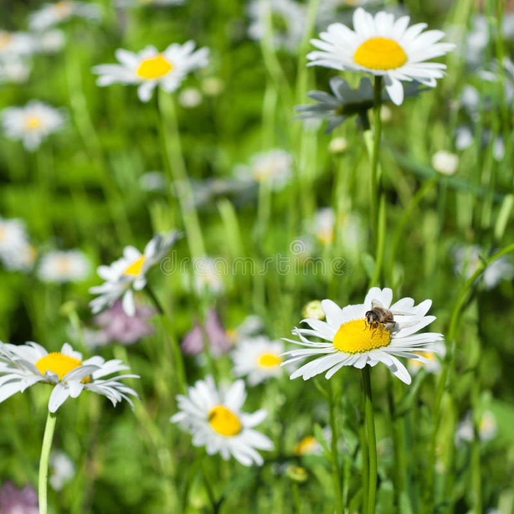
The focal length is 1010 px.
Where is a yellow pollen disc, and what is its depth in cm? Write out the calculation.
Pixel: (360, 336)
Opposite edges: (333, 338), (390, 335)
Span in pixels = sqrt((390 - 333)^2 + (338 - 335)^2) = 57 px
Actual span: about 1.8 cm
Distance = focal length * actual span / span in pixels = 1010 * 1.8 / 57 = 31.9 cm
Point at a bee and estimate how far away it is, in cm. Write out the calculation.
Pixel: (382, 316)
Opposite edges: (365, 313), (412, 315)
Span in pixels = sqrt((412 - 365)^2 + (315 - 313)^2) = 47 px
Actual span: about 1.5 cm
Distance = focal length * actual span / span in pixels = 1010 * 1.5 / 47 = 32.2 cm
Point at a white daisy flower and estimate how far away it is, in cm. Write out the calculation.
Pixel: (364, 337)
Opposite edges: (284, 354), (435, 318)
Span in pixels = sqrt((435 - 284)^2 + (354 - 318)^2) = 155 px
Actual span: about 4.9 cm
Distance = focal length * actual span / span in pixels = 1010 * 4.9 / 155 = 31.9 cm
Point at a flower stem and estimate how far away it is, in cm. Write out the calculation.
Pixel: (376, 155)
Opposite edges: (376, 243), (378, 76)
Span in pixels = sqrt((378 - 376)^2 + (243 - 76)^2) = 167 px
Actual span: about 6.0 cm
Distance = focal length * actual span / span in pixels = 1010 * 6.0 / 167 = 36.3 cm
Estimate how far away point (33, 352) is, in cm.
34.7
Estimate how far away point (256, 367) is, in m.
0.55
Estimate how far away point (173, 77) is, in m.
0.49
